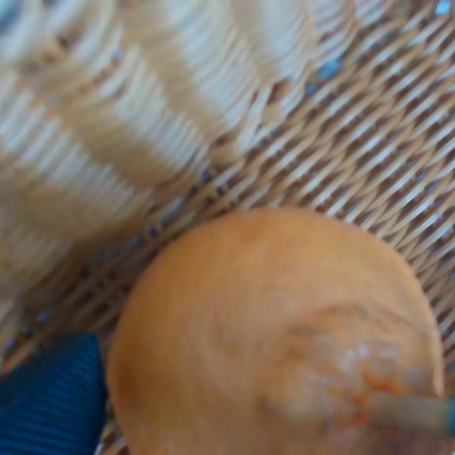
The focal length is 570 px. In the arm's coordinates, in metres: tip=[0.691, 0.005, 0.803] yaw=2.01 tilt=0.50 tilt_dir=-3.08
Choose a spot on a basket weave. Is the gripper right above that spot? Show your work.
Basket weave: pixel (409, 142)
Going straight down, the gripper lands at: (306, 371)
Error right in the image ≈ 0.047 m
Error up in the image ≈ 0.062 m
Image right, in the arm's axes = (cos(yaw), sin(yaw)) = (cos(2.01), sin(2.01)) = (-0.425, 0.905)
Image up, in the arm's axes = (-sin(yaw), cos(yaw)) = (-0.905, -0.425)
Move = error right × image right + error up × image up = 0.047 × (-0.425, 0.905) + 0.062 × (-0.905, -0.425) = (-0.076, 0.016) m
Target = tip + move = (0.691, 0.005) + (-0.076, 0.016) = (0.615, 0.021) m
Distance to move = √((-0.076)² + 0.016²) = 0.078 m
Lined up (within 0.02 m)? 0.078 ≥ 0.02, so no
